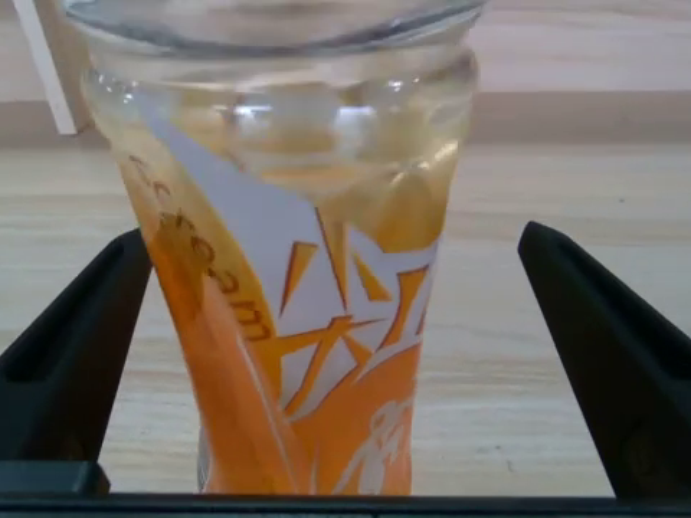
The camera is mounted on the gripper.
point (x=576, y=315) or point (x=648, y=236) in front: Point (x=576, y=315).
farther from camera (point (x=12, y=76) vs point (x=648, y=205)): Point (x=12, y=76).
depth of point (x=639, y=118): 450 millimetres.
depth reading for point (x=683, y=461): 72 millimetres.
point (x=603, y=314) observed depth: 92 millimetres.
